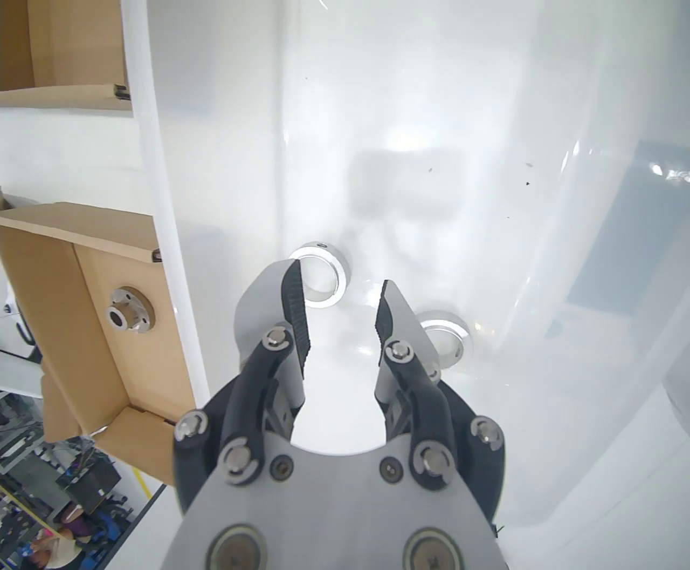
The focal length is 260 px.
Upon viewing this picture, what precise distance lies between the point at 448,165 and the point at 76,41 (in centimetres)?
30.5

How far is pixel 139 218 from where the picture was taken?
0.704 ft

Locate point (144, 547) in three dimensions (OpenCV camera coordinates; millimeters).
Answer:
(-449, 604, 537)

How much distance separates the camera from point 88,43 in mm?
175

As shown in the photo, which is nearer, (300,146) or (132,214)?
(300,146)

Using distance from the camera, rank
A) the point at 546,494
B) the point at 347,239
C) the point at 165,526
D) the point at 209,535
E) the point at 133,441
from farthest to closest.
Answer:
the point at 165,526, the point at 133,441, the point at 546,494, the point at 347,239, the point at 209,535

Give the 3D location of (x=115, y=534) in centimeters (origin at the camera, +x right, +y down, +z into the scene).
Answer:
(-298.5, 332.4, 306.6)

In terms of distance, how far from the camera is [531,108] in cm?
13.0

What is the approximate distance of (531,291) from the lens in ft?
0.549

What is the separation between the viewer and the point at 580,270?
154 millimetres

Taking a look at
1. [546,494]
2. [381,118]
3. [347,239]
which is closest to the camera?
[381,118]

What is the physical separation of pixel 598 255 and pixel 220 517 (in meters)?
0.219

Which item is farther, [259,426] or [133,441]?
[133,441]

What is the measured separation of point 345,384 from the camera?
9.57 inches

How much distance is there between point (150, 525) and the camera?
0.578 m

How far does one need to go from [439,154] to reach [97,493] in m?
4.076

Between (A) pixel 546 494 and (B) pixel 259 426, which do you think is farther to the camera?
(A) pixel 546 494

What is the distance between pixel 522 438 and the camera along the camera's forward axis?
21.9 centimetres

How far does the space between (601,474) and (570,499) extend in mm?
49

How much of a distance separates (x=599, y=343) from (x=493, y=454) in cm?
17.8

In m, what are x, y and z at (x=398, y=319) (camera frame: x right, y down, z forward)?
(0.025, 0.013, 0.105)

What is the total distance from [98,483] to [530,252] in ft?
13.139

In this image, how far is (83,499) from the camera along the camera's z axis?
226.4cm
